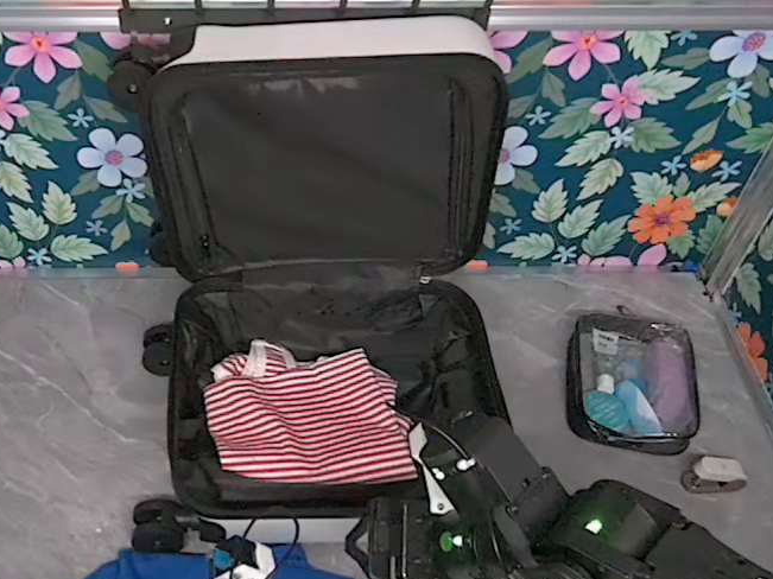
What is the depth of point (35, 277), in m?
1.251
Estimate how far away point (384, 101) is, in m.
0.885
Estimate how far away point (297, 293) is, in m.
1.057
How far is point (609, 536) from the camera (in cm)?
54.7
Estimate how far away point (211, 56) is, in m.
0.848
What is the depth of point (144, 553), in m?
0.921
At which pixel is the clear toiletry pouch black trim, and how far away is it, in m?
(632, 380), 1.095 m
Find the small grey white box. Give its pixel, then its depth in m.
(710, 473), 0.976 m
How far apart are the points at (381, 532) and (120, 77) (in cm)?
53.0
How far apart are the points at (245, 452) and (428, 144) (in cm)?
38.2
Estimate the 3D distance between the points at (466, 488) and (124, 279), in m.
0.727
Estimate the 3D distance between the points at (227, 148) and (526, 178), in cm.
43.9
